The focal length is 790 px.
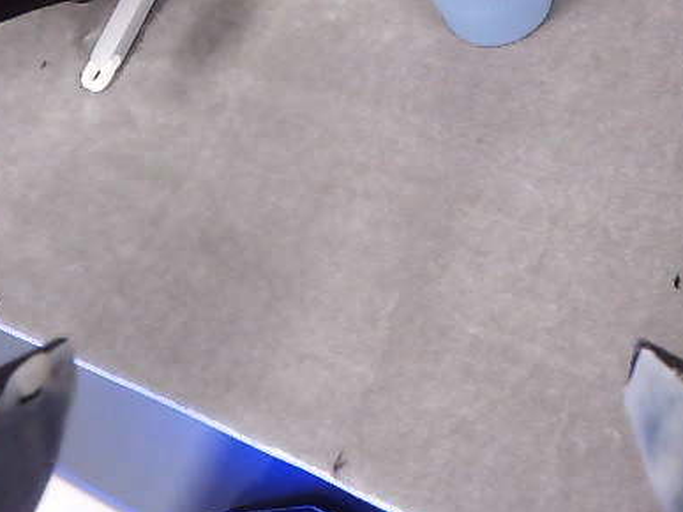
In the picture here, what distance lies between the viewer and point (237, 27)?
1.514ft

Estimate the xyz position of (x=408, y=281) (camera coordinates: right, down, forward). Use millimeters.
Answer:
(31, 12, 372)

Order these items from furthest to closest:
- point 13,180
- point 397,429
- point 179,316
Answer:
1. point 13,180
2. point 179,316
3. point 397,429

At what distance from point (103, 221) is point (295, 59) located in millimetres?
140

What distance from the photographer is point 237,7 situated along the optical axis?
1.533 feet

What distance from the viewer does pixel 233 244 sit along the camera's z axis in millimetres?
410

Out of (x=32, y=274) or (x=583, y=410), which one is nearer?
(x=583, y=410)

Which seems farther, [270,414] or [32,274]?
[32,274]

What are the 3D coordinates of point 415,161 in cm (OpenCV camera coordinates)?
(3.7, -4.7, 39.2)

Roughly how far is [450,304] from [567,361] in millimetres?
56

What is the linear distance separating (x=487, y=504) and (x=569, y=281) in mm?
99

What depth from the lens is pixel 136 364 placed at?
404 millimetres

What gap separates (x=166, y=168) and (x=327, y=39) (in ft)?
0.376

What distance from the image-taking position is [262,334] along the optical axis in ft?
1.271

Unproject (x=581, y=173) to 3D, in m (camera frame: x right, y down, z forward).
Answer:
(0.110, -0.038, 0.361)

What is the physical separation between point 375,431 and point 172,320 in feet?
0.400

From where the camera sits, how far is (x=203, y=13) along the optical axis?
0.475 metres

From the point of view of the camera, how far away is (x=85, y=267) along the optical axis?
0.437m

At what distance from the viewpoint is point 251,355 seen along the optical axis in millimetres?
386

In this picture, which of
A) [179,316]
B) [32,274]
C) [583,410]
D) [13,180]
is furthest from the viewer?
[13,180]

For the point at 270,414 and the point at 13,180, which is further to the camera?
the point at 13,180

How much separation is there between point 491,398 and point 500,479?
1.28 inches

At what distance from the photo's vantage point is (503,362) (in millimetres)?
345
